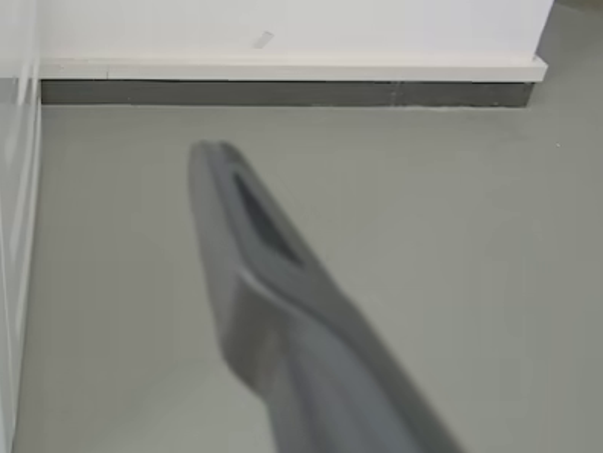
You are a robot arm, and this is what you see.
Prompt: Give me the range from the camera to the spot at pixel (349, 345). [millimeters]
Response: 86 millimeters

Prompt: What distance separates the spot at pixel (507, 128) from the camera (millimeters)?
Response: 1150 millimeters

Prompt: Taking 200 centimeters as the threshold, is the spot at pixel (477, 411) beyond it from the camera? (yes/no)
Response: no

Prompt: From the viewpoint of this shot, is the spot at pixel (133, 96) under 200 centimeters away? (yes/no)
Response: yes

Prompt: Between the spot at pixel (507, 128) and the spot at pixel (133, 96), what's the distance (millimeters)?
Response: 502 millimeters

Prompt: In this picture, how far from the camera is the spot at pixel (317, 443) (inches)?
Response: 3.2 inches

